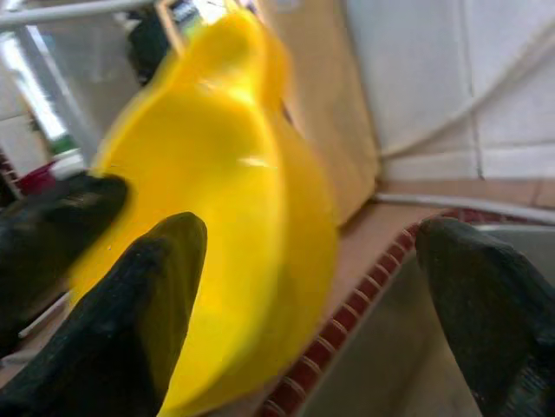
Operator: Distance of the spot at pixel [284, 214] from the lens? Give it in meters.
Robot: 0.092 meters
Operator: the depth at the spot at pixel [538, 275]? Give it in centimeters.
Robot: 6.5 centimeters
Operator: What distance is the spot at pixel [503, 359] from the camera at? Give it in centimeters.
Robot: 6.5 centimeters
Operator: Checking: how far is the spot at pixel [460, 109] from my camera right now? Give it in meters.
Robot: 0.373 meters
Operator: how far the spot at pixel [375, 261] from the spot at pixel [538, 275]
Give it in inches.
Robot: 10.5 inches
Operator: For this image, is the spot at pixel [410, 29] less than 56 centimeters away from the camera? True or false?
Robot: true
